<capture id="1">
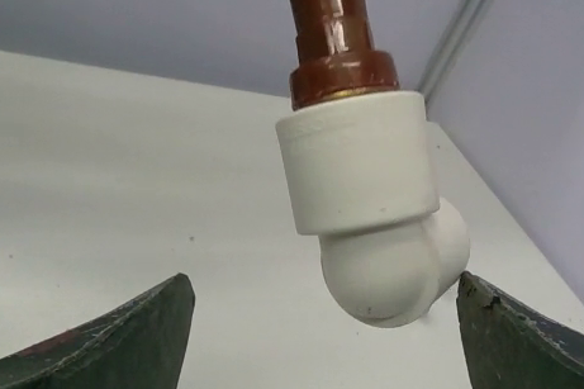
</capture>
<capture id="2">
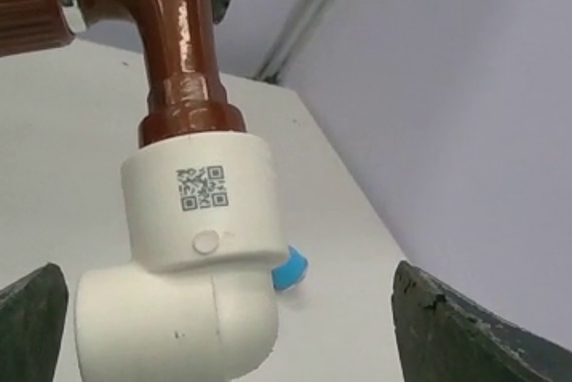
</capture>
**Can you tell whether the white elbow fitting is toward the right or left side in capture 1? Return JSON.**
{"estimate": "right"}

